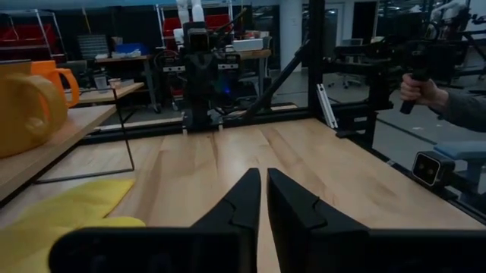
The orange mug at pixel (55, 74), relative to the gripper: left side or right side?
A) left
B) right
A

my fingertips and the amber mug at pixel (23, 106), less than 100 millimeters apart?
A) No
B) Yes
A

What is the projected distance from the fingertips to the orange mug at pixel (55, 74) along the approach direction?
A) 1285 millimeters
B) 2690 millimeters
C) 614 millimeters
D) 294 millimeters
D

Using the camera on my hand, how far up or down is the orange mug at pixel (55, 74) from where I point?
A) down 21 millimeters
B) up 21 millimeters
B

